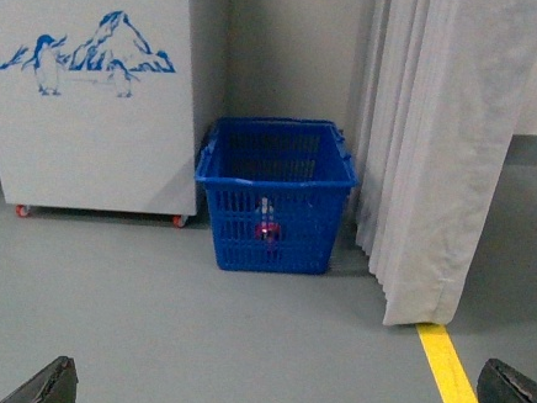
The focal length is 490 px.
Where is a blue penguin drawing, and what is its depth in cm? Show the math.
Position in the image: (44, 62)
Endpoints: (39, 92), (46, 35)
Span in pixels = √((46 - 39)² + (92 - 35)²) = 57 px
Actual span ≈ 12.5 cm
Depth = focal length · actual span / span in pixels = 490 · 12.5 / 57 = 107.5 cm
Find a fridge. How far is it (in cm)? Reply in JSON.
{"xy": [97, 59], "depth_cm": 101.8}
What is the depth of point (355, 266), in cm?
115.5
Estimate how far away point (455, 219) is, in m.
0.832
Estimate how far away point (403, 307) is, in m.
0.936
